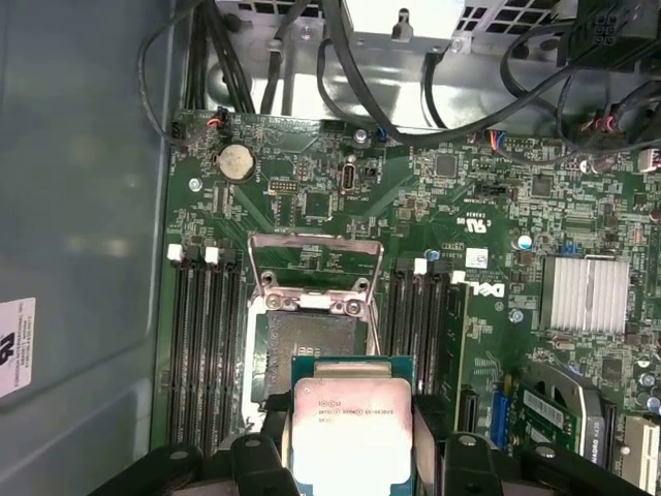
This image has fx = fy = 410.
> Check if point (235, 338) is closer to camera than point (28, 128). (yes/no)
No
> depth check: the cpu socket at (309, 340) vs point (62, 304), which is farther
The cpu socket at (309, 340) is deeper.
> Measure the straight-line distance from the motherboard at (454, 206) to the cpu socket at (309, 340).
That's roughly 117 mm.
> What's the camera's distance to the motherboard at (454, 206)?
I'd say 242 mm.
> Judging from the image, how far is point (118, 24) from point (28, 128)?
My estimate is 79 mm.
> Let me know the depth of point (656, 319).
It's about 245 mm away.
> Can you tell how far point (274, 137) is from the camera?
I'd estimate 241 mm.
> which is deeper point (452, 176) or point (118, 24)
The more distant is point (452, 176).
